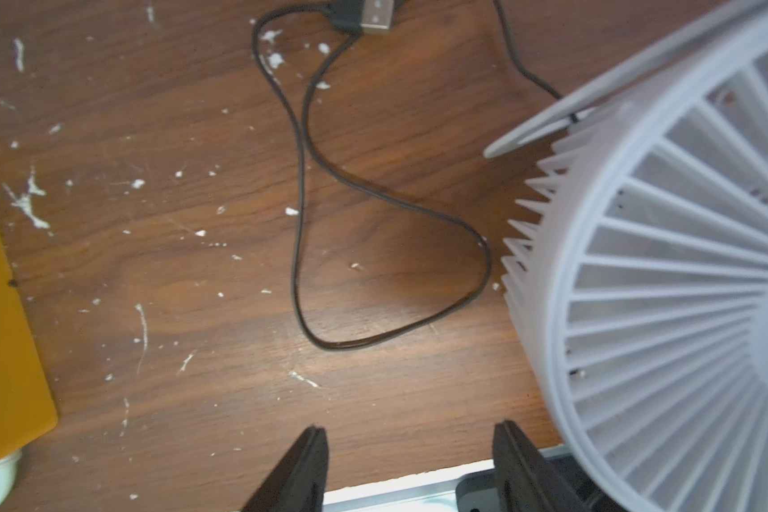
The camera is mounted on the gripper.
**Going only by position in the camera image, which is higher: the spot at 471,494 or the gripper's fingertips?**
The gripper's fingertips are higher in the camera image.

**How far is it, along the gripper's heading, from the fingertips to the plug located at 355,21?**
Something like 10.7 centimetres.

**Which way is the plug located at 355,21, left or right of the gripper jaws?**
Left, I think.

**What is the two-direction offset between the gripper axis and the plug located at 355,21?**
The gripper should go 2.0 centimetres to the left and 12.1 centimetres up.

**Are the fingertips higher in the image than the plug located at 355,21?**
No.

